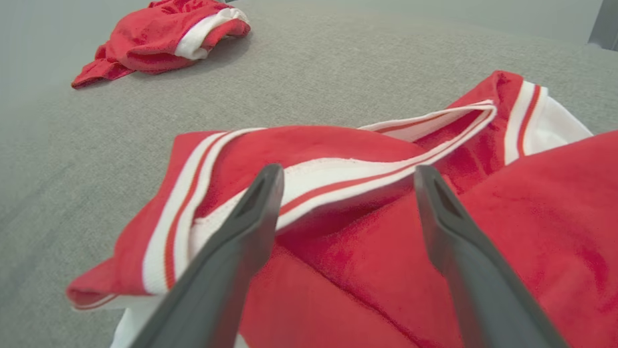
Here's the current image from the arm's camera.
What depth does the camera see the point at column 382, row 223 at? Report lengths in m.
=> ~0.135 meters
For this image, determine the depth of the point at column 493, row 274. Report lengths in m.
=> ~0.068 meters
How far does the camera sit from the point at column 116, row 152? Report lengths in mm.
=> ~275 millimeters
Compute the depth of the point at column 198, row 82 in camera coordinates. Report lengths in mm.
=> ~322 millimeters
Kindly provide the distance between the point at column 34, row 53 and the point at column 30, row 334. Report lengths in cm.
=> ~75.8 centimeters
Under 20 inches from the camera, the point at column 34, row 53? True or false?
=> false
